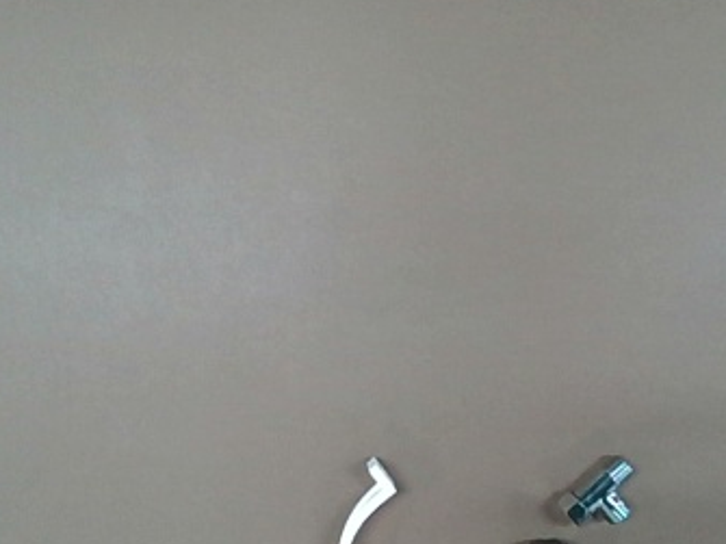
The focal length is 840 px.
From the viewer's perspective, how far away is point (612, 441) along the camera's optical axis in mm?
613

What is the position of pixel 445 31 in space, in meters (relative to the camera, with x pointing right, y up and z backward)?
(0.061, 0.176, -0.636)

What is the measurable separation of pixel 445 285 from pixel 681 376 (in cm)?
19.0

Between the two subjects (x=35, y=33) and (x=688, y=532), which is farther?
(x=35, y=33)

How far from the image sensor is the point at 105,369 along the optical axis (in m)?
0.638

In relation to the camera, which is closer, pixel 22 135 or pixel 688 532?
pixel 688 532

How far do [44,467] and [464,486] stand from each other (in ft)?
1.049

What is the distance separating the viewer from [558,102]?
2.063ft

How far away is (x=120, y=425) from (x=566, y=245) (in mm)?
362

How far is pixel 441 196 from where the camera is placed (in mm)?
630

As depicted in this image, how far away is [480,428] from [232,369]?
0.625 ft

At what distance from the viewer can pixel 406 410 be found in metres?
0.624

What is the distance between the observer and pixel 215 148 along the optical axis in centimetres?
64.1

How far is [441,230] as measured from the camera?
62.9 centimetres

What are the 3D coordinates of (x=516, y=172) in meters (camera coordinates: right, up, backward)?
(0.114, 0.073, -0.628)

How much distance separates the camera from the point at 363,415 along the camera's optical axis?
2.052ft

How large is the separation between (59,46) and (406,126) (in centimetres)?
26.4

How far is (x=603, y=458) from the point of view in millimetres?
613

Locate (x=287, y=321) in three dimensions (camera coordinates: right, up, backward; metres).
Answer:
(-0.056, -0.038, -0.632)

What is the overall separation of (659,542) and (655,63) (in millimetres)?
357
